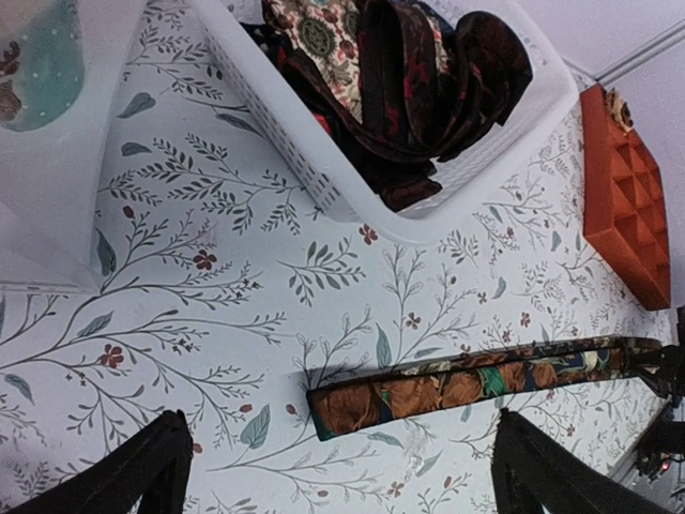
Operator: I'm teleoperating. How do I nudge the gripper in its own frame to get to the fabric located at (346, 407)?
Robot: Right 0.4cm / down 11.1cm / forward 10.5cm
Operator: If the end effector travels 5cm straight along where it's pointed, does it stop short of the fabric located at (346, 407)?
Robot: Yes
